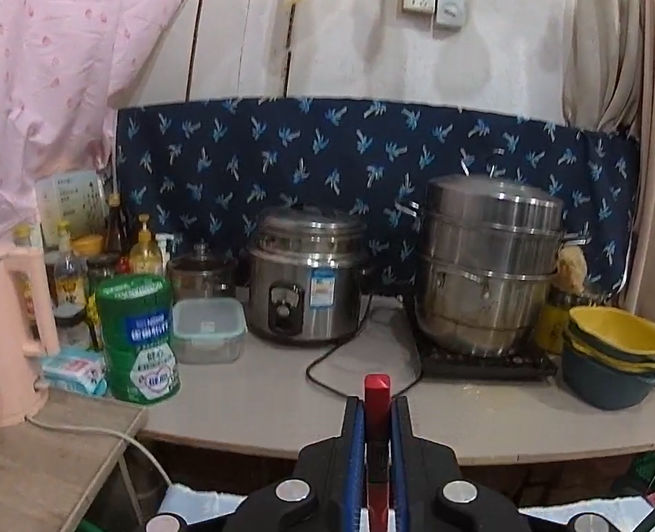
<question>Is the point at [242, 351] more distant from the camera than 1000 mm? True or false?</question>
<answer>False.</answer>
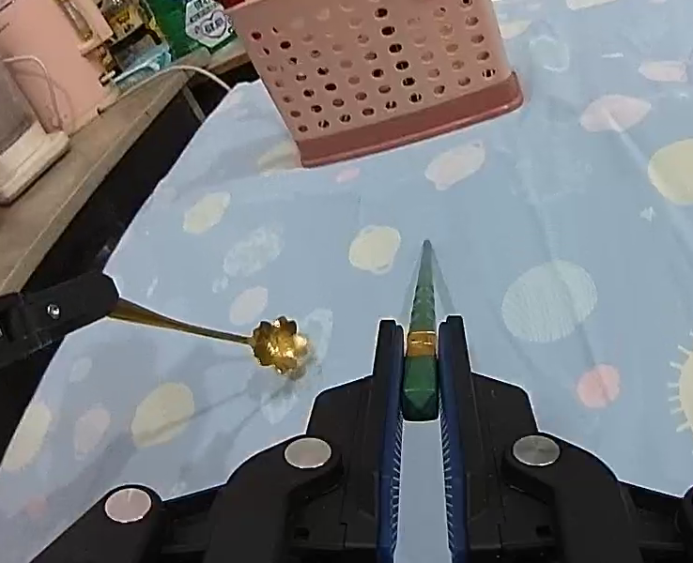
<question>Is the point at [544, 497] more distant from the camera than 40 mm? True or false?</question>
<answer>True.</answer>
